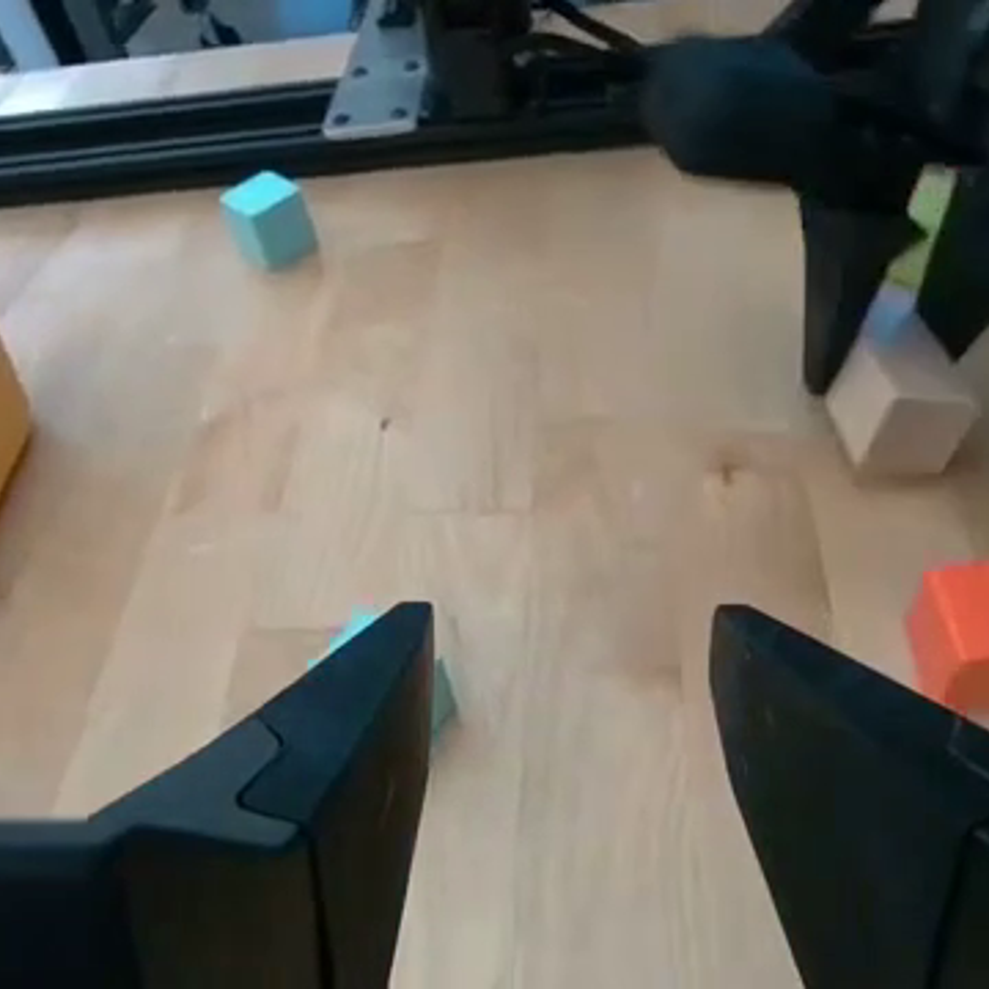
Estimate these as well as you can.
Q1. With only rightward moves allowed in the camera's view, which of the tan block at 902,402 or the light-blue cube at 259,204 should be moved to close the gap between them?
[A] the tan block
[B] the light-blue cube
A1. B

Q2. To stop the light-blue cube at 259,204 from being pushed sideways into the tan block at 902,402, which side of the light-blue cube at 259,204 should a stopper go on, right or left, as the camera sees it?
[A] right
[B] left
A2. A

